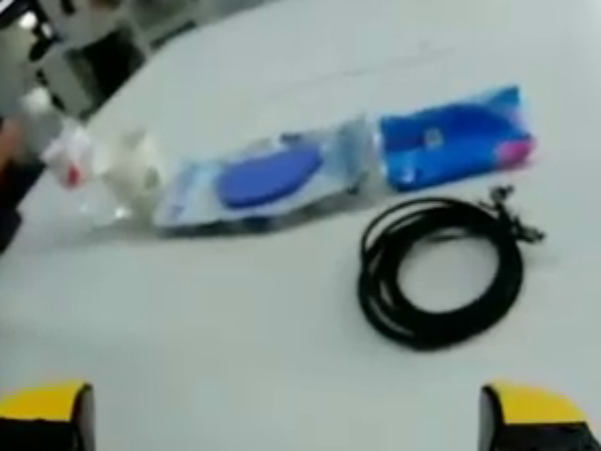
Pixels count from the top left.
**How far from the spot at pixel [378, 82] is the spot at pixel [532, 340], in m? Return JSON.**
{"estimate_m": 0.368}

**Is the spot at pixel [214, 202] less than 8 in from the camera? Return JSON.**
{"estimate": false}

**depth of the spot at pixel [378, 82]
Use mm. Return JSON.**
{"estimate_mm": 489}

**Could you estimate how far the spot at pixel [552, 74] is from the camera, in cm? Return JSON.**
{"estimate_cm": 37.8}

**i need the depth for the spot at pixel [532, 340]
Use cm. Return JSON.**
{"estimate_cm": 21.3}

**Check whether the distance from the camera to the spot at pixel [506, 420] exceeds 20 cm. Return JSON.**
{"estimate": false}

